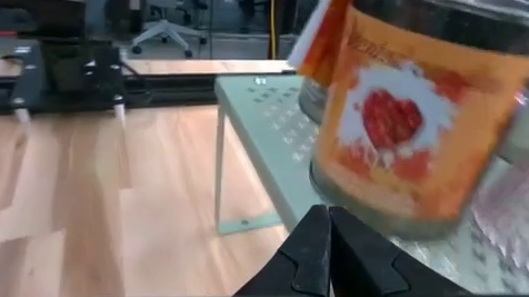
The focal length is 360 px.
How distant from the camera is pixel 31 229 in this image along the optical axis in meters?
0.321

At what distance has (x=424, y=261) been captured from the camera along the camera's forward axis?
0.426ft

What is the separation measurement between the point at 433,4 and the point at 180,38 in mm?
3254

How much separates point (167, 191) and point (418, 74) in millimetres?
316

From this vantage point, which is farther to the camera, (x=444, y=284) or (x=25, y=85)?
(x=25, y=85)

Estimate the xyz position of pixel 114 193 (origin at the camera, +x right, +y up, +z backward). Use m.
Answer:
(-0.147, -0.044, -0.369)

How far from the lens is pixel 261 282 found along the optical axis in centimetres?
6.2

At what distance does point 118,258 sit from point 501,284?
276mm

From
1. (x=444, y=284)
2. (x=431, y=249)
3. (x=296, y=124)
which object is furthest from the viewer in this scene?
(x=296, y=124)

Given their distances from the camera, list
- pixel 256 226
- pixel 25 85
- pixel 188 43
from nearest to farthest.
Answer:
pixel 256 226 → pixel 25 85 → pixel 188 43

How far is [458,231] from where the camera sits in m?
0.146

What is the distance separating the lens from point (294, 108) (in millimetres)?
232

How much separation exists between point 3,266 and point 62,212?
0.064 metres

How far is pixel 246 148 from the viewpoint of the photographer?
19.9 centimetres

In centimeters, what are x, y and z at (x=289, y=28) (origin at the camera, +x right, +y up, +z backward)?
(26.1, 120.9, -365.0)

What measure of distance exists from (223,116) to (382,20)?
17.7cm

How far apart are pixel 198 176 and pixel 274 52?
2196 mm

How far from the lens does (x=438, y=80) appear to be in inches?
4.06

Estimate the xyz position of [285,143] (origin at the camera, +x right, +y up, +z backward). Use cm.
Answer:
(1.1, 0.2, -19.2)

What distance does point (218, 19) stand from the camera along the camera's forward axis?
12.147 ft

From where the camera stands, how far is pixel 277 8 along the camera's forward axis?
2.278 meters

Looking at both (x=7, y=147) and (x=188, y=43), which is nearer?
(x=7, y=147)
